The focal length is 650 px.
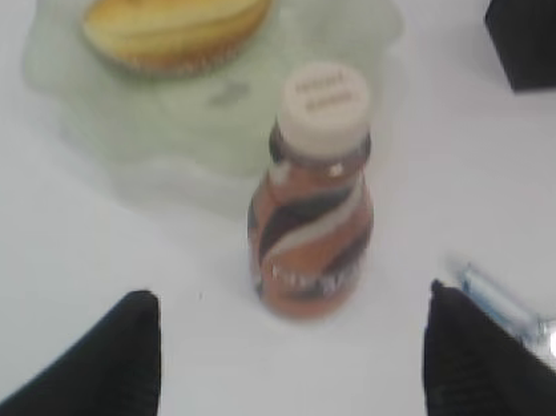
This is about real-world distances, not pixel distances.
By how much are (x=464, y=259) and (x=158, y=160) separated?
187 millimetres

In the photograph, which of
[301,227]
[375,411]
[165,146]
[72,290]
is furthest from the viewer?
[165,146]

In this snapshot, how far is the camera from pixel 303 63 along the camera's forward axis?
0.432 metres

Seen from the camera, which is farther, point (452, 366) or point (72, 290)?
point (72, 290)

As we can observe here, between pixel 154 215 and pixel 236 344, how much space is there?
90mm

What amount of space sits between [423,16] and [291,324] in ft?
0.807

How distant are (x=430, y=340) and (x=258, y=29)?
1.187 feet

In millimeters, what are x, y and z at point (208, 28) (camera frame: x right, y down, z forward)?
(-42, -107, 385)

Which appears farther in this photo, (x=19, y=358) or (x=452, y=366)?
(x=19, y=358)

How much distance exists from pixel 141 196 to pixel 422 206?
16.4 cm

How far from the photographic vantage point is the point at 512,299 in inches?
13.65

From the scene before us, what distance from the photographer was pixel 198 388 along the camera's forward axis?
13.03 inches

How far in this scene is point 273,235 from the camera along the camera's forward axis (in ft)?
0.889

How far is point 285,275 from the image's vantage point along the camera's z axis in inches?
11.41

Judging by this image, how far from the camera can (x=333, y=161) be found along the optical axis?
0.225 meters

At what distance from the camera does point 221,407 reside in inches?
12.87

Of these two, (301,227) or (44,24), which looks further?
(44,24)

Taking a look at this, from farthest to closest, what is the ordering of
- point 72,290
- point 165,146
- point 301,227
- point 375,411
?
point 165,146 > point 72,290 > point 375,411 > point 301,227

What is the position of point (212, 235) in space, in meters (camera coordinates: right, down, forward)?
(-0.037, 0.016, 0.371)

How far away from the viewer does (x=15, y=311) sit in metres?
0.350

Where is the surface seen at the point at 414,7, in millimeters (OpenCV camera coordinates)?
(98, -144, 462)

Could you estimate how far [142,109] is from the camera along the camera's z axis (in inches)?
16.09

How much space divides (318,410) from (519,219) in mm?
158
